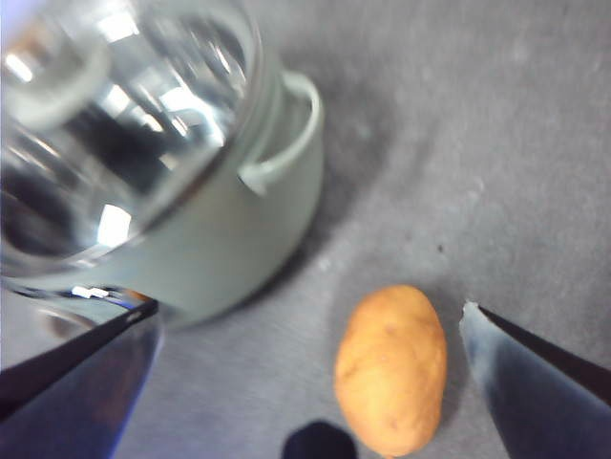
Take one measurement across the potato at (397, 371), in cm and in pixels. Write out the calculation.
Real size ≈ 6.2 cm
Opposite edges: (335, 371), (445, 371)
Size in the image = 445 − 335 = 110 px
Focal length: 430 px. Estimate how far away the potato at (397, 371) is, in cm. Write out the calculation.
Distance = focal length × real size / size in the image = 430 × 6.2 / 110 = 24.2 cm
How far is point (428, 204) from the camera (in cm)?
32.7
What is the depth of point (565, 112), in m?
0.322
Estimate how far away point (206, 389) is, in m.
0.321
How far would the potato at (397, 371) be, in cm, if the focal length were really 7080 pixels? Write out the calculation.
Distance = focal length × real size / size in the image = 7080 × 6.2 / 110 = 399.1 cm
